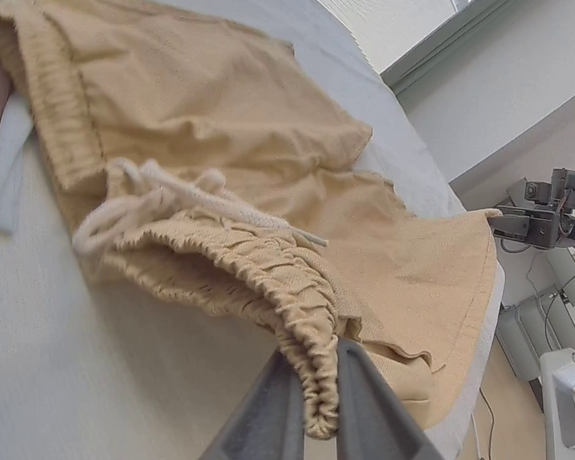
1. How long would a straight line from the spot at column 34, row 278 to the spot at column 555, row 279 be in feet? Number only.
9.5
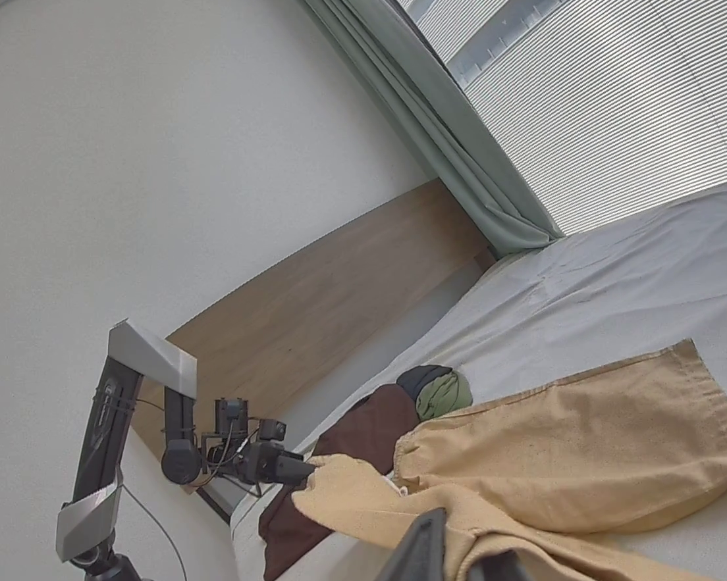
2. How long would a straight line from the spot at column 476, row 327 to the spot at column 233, row 178 be in feet? Number only.
3.2
